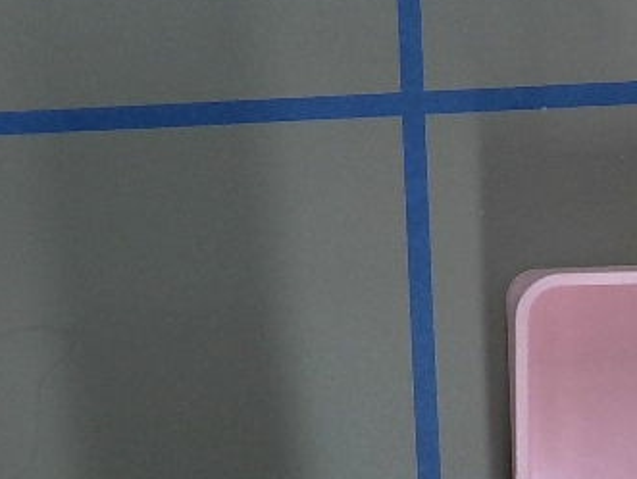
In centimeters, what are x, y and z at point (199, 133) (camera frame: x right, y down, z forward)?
(-5.2, -4.6, 39.0)

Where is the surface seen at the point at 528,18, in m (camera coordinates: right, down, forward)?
(0.090, -0.096, 0.374)

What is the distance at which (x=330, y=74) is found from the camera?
15.09 inches

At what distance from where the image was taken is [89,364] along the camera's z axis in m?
0.40

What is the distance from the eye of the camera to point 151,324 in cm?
39.8

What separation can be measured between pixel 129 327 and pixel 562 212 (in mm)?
195

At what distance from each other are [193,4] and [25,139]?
0.307 ft

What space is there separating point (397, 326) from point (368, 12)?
13.7cm

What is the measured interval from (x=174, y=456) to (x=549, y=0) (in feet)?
0.84

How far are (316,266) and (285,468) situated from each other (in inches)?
3.50

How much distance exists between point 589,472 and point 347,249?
0.14 metres

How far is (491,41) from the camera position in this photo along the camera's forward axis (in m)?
0.38

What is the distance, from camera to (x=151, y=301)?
39.7cm

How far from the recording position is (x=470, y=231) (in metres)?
0.38

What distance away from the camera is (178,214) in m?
0.39

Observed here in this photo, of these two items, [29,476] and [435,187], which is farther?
[29,476]

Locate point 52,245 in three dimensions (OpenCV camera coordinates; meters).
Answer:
(-0.115, 0.002, 0.399)

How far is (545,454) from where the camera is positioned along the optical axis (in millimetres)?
381

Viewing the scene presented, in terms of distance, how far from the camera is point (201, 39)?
15.24 inches
